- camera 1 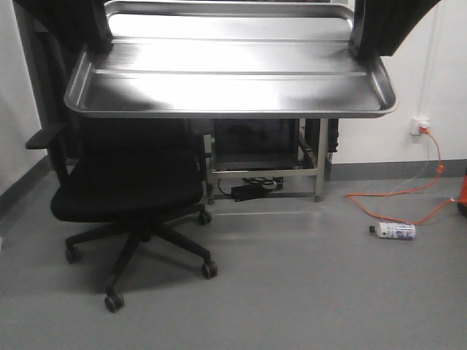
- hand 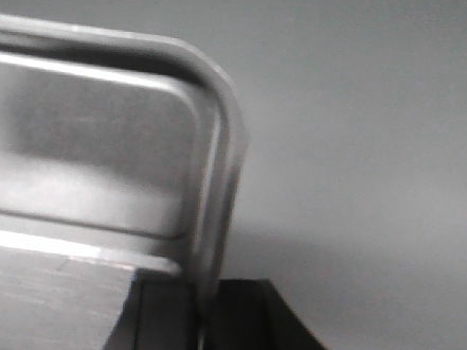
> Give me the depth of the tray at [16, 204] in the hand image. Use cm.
Approximately 12.6 centimeters.
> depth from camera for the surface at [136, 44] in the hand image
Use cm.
Approximately 10.6 centimeters.
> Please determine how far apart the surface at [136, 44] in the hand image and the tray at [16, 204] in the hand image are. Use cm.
Approximately 5.2 centimeters.
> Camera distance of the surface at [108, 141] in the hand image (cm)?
Approximately 11.4 centimeters.
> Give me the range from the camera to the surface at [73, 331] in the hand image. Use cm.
Approximately 13.9 centimeters.
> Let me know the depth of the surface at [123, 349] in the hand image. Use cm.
Approximately 8.8 centimeters.
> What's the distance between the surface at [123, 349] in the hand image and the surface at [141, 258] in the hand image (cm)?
Approximately 3.7 centimeters.
